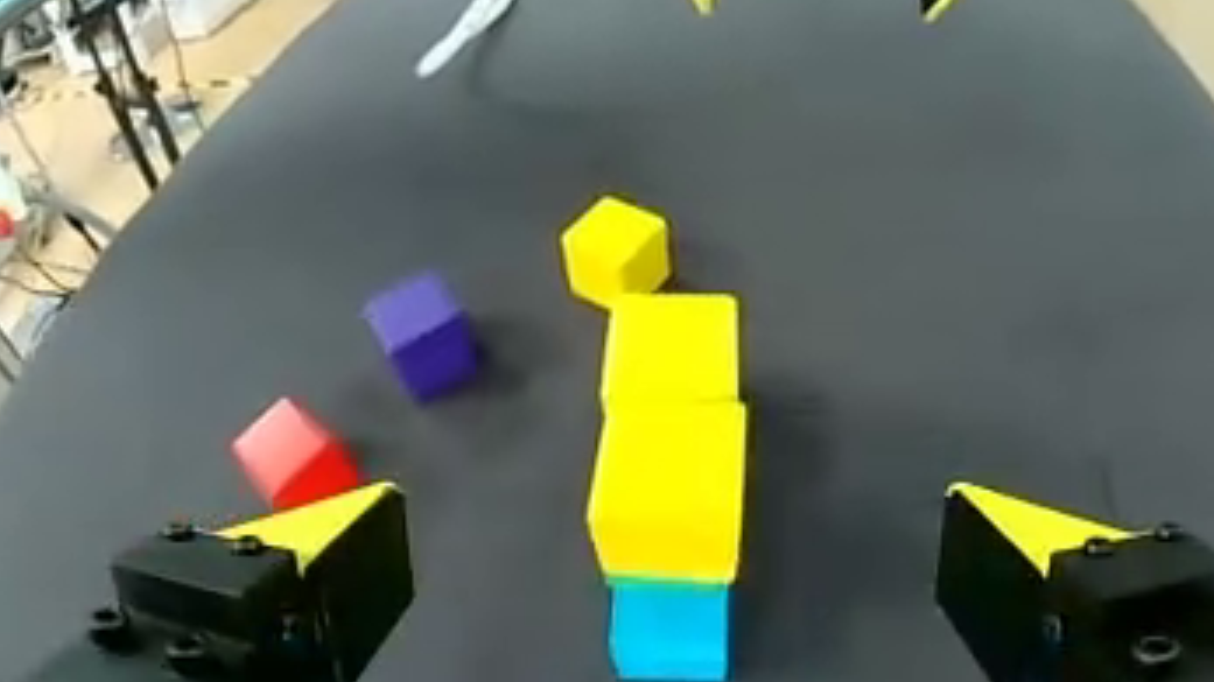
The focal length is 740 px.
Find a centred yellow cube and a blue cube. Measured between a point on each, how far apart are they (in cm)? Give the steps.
Centred yellow cube: at (673, 463), depth ≈ 14.5 cm
Blue cube: at (418, 323), depth ≈ 25.0 cm
Gap in the image plane ≈ 9.6 cm
Depth gap = 25.0 − 14.5 = 10.5 cm
Straight-line distance = √(gap in the image plane² + depth gap²) = √(9.6² + 10.5²) = 14.2 cm
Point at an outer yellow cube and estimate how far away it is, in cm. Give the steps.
Location: (673, 347)
Edges: (607, 351), (736, 351)
Span in the image = 736 − 607 = 129 px
Physical span ≈ 2.9 cm
Depth = focal length × physical span ÷ span in the image = 740 × 2.9 ÷ 129 = 16.6 cm
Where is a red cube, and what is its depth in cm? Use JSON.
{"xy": [295, 456], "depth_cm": 20.7}
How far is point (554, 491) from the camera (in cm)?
23.4
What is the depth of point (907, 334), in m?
0.282
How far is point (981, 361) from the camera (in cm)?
26.9
